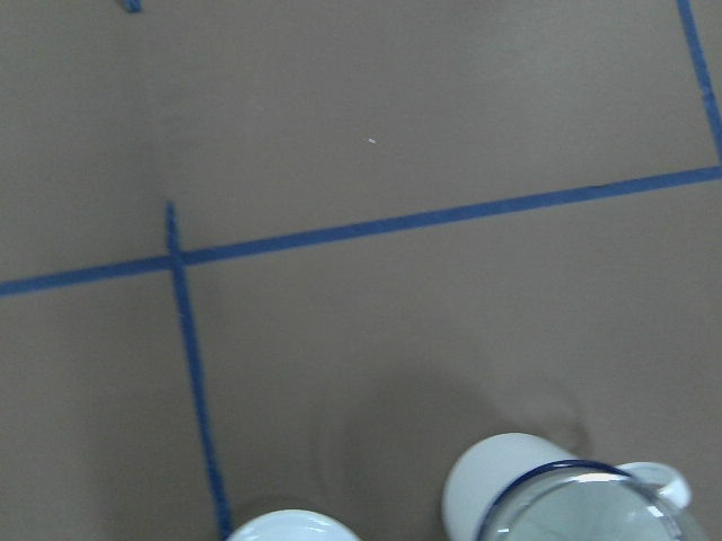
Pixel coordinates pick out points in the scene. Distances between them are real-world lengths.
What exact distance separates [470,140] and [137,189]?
0.781ft

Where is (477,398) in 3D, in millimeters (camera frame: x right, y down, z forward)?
(80, 87, 361)

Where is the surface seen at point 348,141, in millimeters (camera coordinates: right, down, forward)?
(-9, -93, 373)

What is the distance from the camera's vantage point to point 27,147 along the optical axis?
14.35 inches

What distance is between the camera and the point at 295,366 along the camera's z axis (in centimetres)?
35.8

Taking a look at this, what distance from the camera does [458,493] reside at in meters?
0.34

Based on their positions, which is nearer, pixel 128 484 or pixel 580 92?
pixel 128 484

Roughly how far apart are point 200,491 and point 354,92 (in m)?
0.30

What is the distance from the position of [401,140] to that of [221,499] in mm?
276

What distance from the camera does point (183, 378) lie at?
35.5cm

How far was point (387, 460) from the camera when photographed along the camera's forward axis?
0.36 m

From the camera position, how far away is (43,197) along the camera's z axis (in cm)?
36.2

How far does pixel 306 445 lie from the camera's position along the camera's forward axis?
0.35 meters

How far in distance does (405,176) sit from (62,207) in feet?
0.79

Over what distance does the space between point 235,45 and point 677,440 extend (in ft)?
1.37

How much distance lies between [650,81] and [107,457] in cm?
46.6

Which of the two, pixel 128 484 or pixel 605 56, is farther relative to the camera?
pixel 605 56

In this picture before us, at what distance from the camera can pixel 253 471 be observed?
0.35 m

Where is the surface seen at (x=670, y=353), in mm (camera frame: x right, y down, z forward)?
(218, 57, 368)

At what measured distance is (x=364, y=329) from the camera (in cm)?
36.2
